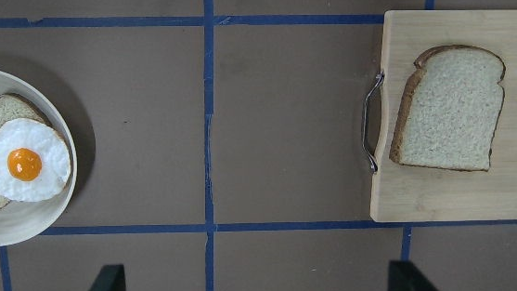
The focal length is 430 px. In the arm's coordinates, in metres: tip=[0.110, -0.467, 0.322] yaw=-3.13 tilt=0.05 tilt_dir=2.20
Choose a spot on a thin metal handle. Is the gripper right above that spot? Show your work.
Thin metal handle: at (380, 78)
Where the gripper would land: (224, 123)
Error right in the image ≈ 0.170 m
Error up in the image ≈ 0.048 m
Image right, in the arm's axes = (cos(yaw), sin(yaw)) = (cos(-3.13), sin(-3.13)) = (-1.000, -0.012)
Image up, in the arm's axes = (-sin(yaw), cos(yaw)) = (0.012, -1.000)
Move = error right × image right + error up × image up = 0.170 × (-1.000, -0.012) + 0.048 × (0.012, -1.000) = (-0.169, -0.050) m
Target = tip + move = (0.110, -0.467) + (-0.169, -0.050) = (-0.059, -0.517) m
Length of the move = √((-0.169)² + (-0.050)²) = 0.176 m
Lined up (within 0.02 m)? 0.176 ≥ 0.02, so no
